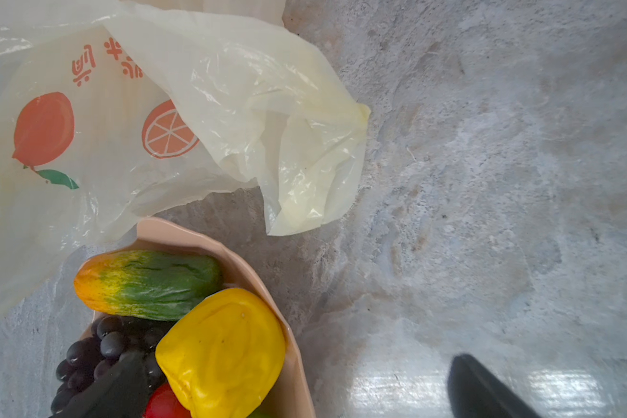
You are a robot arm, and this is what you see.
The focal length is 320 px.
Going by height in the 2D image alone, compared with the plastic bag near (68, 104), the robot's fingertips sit lower.
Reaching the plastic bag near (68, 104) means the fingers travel 0.18 metres to the left, 0.03 metres up and 0.19 metres forward.
